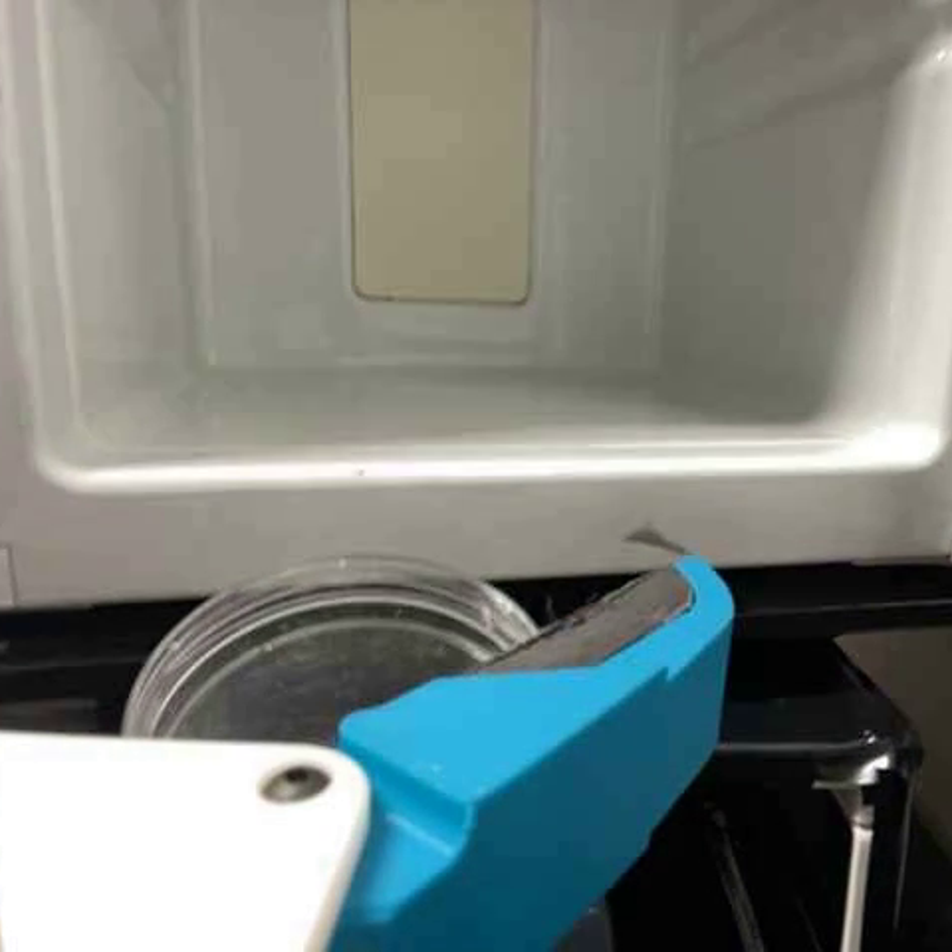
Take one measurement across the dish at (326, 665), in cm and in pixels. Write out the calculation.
Physical span ≈ 9.1 cm
Edges: (123, 714), (506, 597)
Span in the image = √((506 - 123)² + (714 - 597)²) = 400 px
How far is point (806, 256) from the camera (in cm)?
37.9
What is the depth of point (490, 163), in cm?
50.5
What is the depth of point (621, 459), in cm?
27.5
